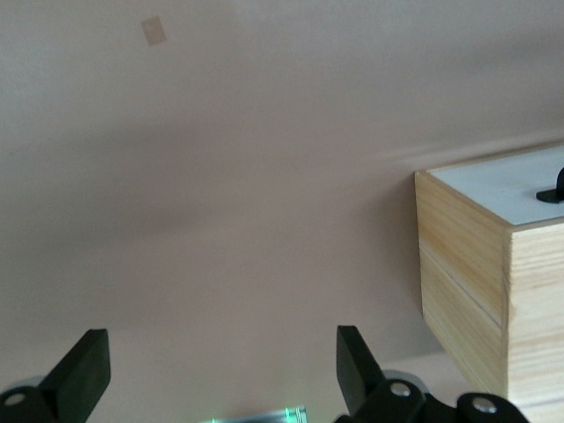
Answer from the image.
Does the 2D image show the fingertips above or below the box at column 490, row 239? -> Below
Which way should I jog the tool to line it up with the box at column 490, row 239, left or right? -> Right
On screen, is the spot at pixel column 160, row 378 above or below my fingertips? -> Below
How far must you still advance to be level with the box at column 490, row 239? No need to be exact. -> 208 mm
